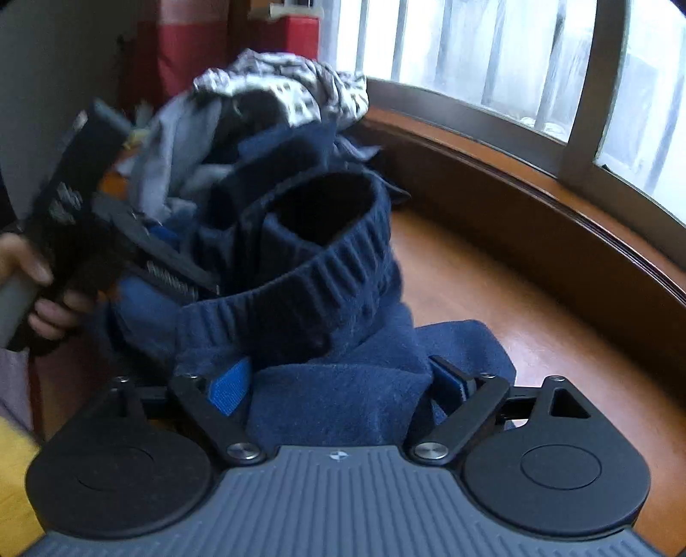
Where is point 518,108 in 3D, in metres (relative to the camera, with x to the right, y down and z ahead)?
(0.295, -0.285, 0.391)

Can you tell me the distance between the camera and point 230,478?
0.049 metres

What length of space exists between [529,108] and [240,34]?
2.125 ft

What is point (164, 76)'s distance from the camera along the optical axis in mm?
565

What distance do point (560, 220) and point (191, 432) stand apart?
35.0 centimetres

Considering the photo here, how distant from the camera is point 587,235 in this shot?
0.245 m

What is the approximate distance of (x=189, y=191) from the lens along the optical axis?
322mm

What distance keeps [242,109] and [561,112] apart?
449 mm

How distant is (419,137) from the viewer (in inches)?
14.91

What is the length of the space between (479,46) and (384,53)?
23.3cm

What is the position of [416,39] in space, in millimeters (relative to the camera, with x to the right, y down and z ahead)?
(165, -495, 485)

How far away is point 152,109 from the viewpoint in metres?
0.626

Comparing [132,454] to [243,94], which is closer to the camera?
[132,454]

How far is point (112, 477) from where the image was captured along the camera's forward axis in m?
0.041

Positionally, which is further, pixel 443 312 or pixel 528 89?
pixel 528 89

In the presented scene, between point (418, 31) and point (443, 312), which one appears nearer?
point (443, 312)

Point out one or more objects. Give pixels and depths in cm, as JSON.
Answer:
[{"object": "orange-brown wooden table", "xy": [493, 291], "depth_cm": 28.8}]

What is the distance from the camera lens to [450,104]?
1.446 feet
